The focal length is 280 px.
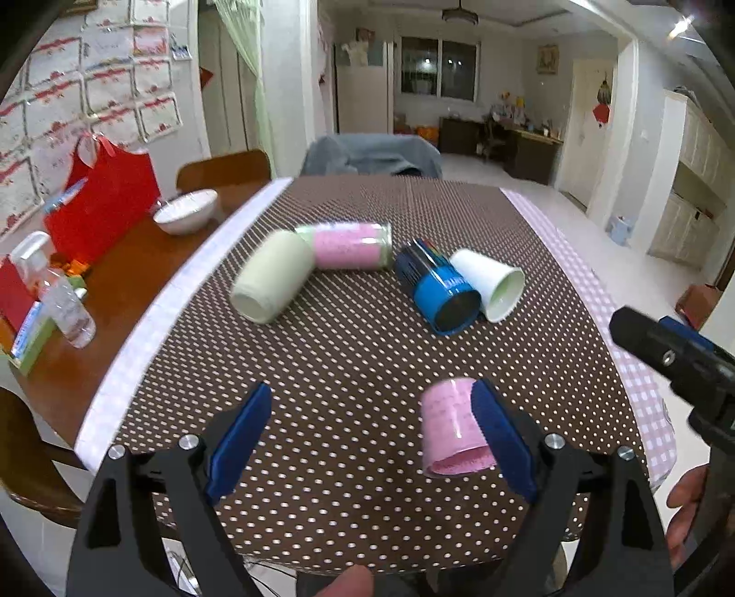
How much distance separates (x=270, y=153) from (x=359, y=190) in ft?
6.18

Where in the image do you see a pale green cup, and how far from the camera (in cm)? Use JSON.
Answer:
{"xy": [271, 282], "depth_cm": 30.2}

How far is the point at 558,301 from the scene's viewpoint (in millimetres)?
356

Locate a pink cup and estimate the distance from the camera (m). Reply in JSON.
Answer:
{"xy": [453, 427], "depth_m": 0.182}

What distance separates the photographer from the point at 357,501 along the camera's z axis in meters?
0.18

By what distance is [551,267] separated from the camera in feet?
1.36

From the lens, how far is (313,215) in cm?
54.9

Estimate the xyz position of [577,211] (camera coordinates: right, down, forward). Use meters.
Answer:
(2.471, -1.145, 2.563)

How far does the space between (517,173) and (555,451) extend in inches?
161.54

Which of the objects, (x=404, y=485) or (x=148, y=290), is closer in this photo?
(x=404, y=485)

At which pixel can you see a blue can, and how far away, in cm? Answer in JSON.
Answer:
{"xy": [438, 289], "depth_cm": 28.8}

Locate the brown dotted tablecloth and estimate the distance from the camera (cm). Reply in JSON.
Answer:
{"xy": [348, 358], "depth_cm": 29.2}

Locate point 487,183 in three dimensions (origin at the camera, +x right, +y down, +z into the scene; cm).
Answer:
(139.0, -147.7, 292.1)

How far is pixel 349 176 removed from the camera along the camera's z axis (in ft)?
2.44

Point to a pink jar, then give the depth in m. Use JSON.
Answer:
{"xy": [348, 245], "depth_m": 0.361}

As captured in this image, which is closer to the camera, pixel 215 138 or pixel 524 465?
pixel 524 465

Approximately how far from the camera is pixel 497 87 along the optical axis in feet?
10.99

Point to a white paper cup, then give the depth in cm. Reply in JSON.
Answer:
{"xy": [491, 282], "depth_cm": 29.5}

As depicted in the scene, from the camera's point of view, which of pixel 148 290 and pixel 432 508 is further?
pixel 148 290

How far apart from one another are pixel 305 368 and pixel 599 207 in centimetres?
344.7

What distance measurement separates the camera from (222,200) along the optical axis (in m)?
0.67

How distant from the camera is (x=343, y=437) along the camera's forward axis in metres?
0.23

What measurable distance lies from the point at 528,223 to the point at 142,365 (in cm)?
75.1
